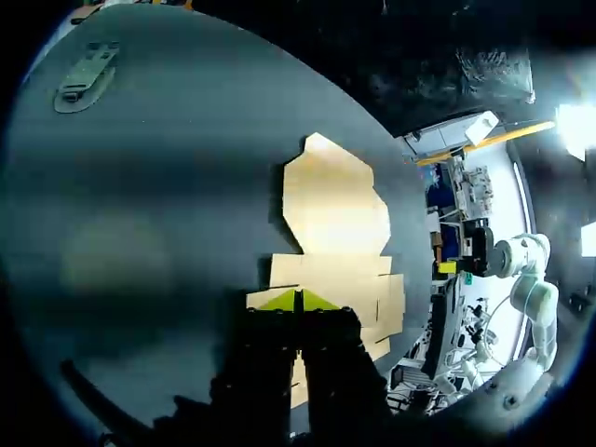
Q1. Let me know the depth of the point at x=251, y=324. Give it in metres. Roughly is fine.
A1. 0.07 m

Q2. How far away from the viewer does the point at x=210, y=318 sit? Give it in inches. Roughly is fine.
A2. 6 in

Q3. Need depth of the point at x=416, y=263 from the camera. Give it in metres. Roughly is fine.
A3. 0.51 m

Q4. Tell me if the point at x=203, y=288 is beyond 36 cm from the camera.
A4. nope

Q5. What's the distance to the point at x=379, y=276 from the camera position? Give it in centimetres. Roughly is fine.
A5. 34 cm

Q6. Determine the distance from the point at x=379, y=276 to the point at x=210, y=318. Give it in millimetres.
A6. 301 mm

